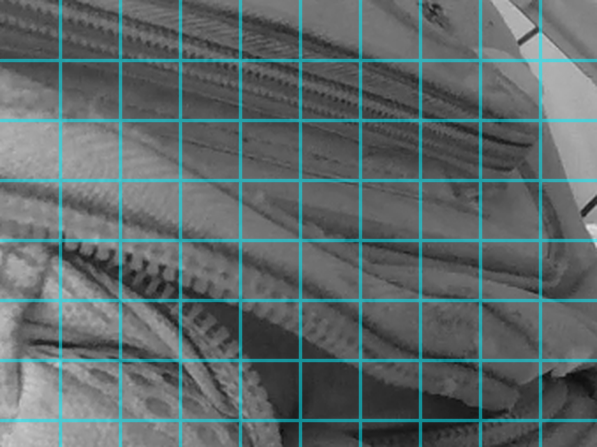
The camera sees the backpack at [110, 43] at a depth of 7.8 cm.
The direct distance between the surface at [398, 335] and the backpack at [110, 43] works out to 4.7 cm.
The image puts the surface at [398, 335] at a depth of 8.2 cm.
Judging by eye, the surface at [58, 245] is 6.5 cm from the camera.
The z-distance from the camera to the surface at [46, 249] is 6.5 cm.
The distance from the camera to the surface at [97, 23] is 7.7 cm.
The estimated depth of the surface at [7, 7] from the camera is 7.2 cm.
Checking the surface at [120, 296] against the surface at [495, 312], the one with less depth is the surface at [120, 296].
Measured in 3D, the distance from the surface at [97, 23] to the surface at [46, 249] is 2.8 cm.
